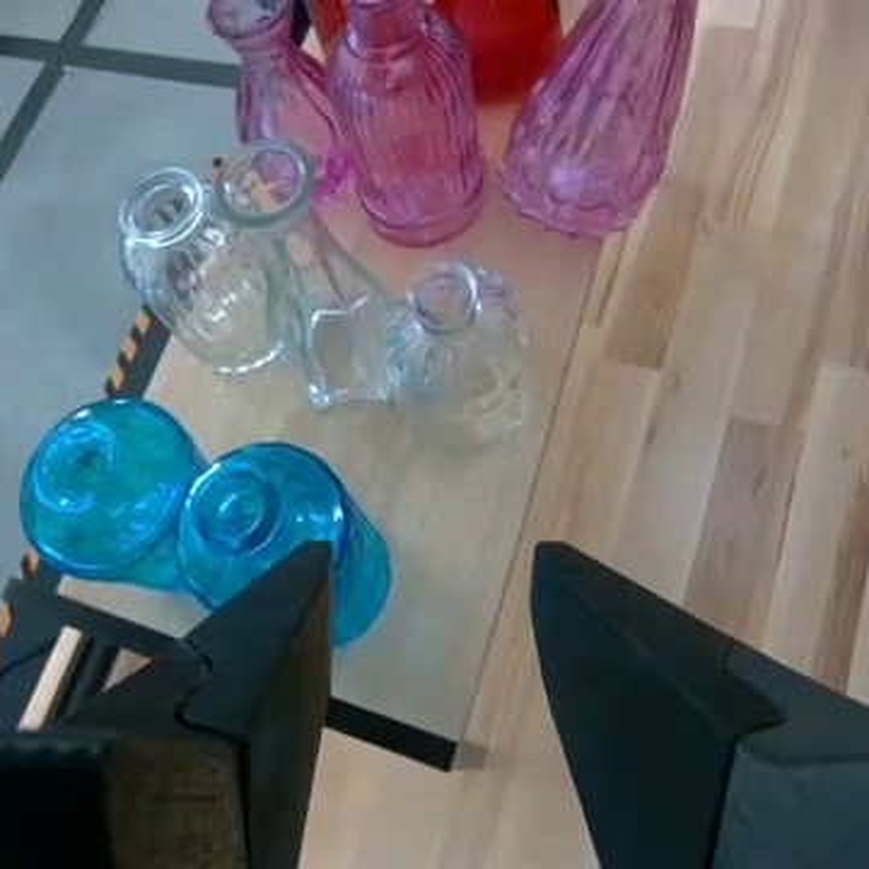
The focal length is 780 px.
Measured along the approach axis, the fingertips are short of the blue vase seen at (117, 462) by 6 inches.
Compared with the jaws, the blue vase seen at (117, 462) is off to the left.
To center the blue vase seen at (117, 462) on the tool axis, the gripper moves 4 inches to the left and 2 inches down.
